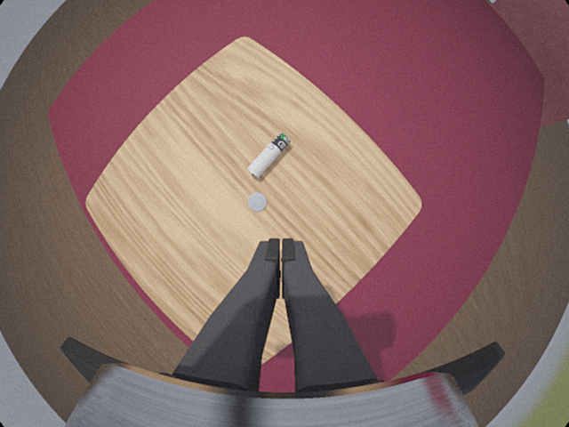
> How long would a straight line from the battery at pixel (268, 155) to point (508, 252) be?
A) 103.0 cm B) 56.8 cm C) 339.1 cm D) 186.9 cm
D) 186.9 cm
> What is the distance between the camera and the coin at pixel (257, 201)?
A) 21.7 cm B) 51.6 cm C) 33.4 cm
A) 21.7 cm
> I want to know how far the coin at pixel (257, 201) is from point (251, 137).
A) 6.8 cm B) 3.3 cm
A) 6.8 cm
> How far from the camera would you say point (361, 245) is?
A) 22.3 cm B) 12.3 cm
A) 22.3 cm
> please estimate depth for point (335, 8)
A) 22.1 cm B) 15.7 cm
A) 22.1 cm
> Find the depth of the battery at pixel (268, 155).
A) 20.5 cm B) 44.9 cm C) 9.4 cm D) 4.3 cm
A) 20.5 cm
